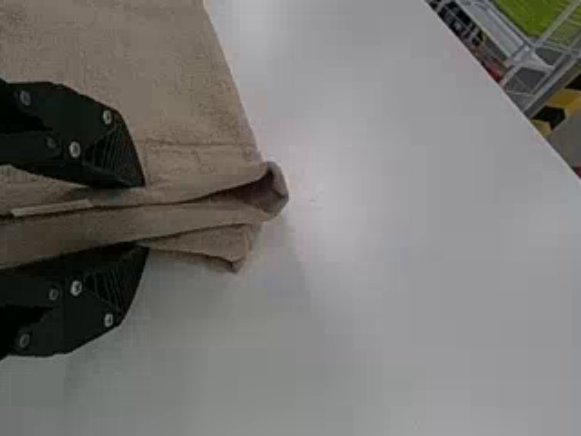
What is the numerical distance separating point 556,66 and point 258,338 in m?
1.826

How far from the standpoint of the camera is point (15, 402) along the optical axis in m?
0.141

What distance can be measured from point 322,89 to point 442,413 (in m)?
0.263

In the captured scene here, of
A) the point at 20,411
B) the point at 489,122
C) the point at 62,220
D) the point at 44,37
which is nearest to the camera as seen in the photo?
the point at 20,411

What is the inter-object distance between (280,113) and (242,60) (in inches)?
2.56

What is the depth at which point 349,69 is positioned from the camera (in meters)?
0.388

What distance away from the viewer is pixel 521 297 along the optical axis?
0.279 metres

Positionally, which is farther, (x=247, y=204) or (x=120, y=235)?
(x=247, y=204)

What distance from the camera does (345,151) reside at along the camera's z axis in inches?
12.06

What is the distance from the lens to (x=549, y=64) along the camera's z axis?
1.629m

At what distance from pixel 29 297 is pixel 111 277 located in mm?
39

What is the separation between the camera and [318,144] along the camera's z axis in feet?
0.982

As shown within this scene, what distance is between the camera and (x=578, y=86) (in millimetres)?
1839

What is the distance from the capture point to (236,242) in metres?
0.211

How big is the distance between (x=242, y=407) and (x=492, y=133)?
38.4 centimetres

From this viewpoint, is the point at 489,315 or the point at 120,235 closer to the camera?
the point at 120,235

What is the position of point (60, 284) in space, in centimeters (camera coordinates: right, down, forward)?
(-8.1, 2.3, 13.6)

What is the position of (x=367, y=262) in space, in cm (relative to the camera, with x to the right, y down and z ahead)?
(4.8, 2.8, 24.6)

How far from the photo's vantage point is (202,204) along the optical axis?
207mm

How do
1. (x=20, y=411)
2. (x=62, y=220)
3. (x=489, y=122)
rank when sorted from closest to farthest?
(x=20, y=411) < (x=62, y=220) < (x=489, y=122)

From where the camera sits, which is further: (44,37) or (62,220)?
(44,37)

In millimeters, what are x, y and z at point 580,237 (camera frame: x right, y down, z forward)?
(260, 17, 359)

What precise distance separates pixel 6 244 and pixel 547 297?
337mm
